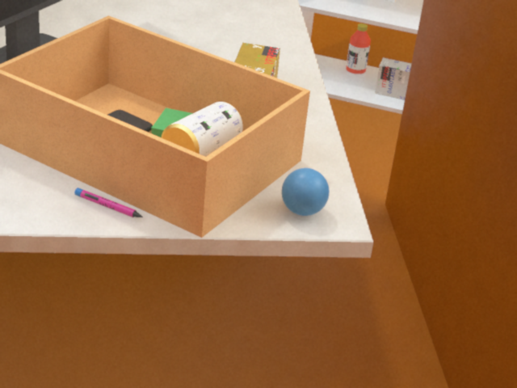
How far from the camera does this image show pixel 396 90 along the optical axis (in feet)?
10.196

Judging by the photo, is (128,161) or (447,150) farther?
(447,150)

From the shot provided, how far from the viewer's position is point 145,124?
5.159ft

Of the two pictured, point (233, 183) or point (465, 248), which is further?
point (465, 248)

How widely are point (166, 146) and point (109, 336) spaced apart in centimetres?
90.3

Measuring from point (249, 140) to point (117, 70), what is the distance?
15.44 inches

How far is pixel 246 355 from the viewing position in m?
2.115

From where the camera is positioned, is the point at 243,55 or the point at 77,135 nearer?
the point at 77,135

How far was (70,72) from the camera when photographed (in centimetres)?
159.5

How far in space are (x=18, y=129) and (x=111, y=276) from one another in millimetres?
868

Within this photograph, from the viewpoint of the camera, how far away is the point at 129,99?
1.652m

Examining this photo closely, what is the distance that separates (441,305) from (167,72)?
86.9cm

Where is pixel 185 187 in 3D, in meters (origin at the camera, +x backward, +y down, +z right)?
(-1.333, -0.008, -0.096)

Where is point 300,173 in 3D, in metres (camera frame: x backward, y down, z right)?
(-1.392, -0.028, 0.058)

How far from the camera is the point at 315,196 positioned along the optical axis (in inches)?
54.41

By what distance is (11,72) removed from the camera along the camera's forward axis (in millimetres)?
1478

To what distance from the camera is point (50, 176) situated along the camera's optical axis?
4.751 feet
